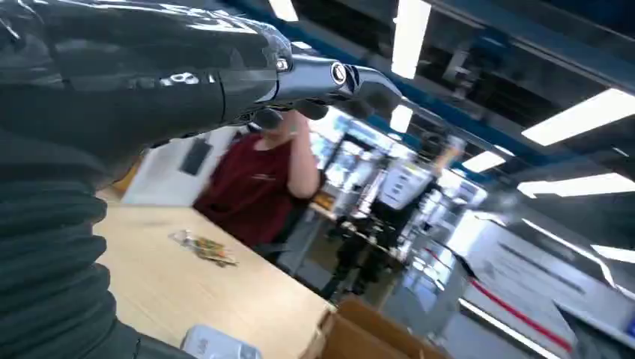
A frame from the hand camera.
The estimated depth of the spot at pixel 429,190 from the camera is 212 cm.
